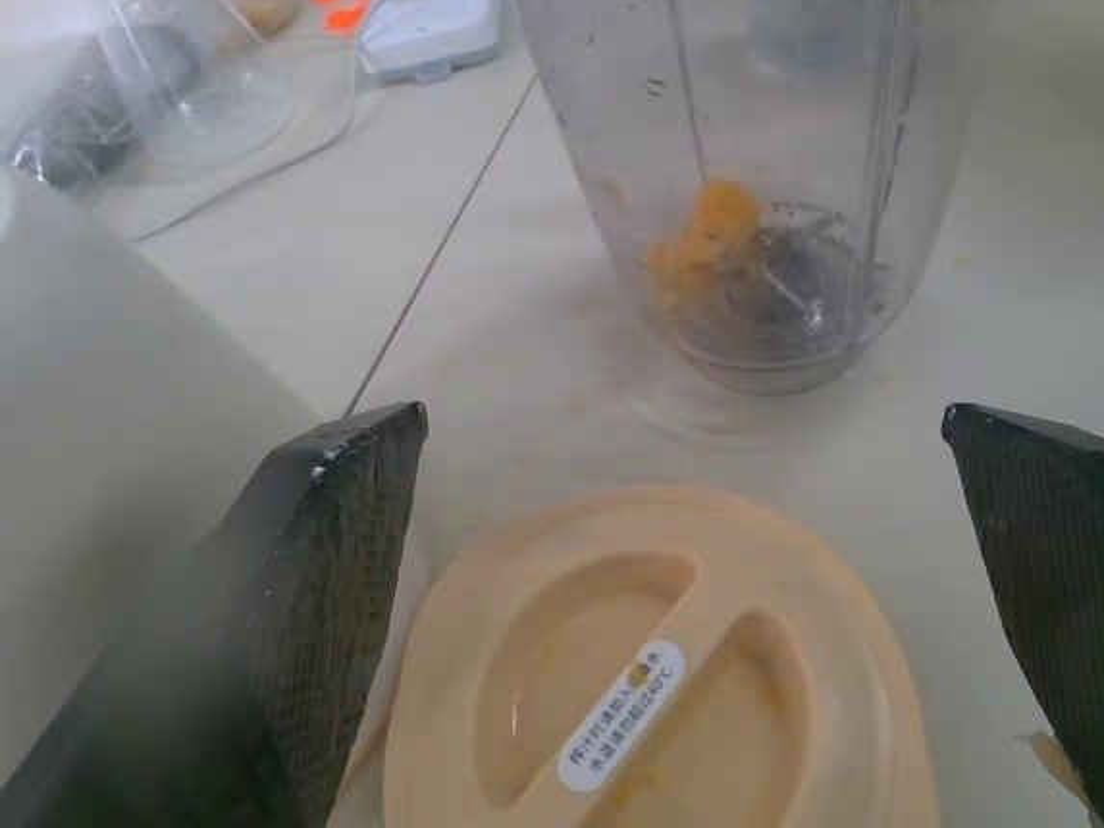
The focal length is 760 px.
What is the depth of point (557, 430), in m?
0.27
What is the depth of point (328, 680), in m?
0.07
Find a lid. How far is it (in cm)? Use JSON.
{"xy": [652, 655], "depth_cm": 17.8}
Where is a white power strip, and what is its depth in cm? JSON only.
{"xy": [438, 33], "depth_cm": 45.6}
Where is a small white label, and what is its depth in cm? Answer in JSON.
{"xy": [605, 736], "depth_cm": 16.8}
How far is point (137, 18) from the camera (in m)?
0.42
